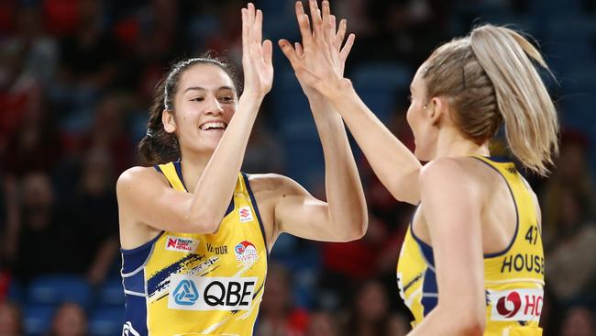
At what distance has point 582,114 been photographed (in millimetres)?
16648

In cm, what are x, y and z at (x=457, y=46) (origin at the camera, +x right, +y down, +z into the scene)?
(50, -38, 538)

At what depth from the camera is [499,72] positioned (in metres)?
5.13

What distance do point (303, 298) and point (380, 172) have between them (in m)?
8.77

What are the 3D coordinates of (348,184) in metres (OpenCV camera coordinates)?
(0.20, 0.07, 6.86)

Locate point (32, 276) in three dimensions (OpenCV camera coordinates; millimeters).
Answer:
(-2442, 999, 15853)

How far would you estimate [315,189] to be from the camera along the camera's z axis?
52.3ft

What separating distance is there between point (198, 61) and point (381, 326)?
5.91m

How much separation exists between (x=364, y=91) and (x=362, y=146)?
11.6 m

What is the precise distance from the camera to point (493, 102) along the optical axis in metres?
5.18

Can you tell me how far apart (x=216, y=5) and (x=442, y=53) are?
1505 cm

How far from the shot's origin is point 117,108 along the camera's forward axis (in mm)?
17694

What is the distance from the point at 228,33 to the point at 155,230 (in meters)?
11.9

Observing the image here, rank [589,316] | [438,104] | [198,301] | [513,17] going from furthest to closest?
[513,17] → [589,316] → [198,301] → [438,104]

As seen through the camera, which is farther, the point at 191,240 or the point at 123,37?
the point at 123,37

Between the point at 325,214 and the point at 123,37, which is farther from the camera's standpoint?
the point at 123,37

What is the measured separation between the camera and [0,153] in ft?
56.4

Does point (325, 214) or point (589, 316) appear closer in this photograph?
point (325, 214)

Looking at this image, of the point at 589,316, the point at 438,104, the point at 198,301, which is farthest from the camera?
the point at 589,316

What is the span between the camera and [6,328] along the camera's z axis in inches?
535

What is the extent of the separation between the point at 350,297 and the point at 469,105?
8.46m

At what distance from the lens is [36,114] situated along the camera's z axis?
1718 cm

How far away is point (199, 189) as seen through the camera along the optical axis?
6.28 m
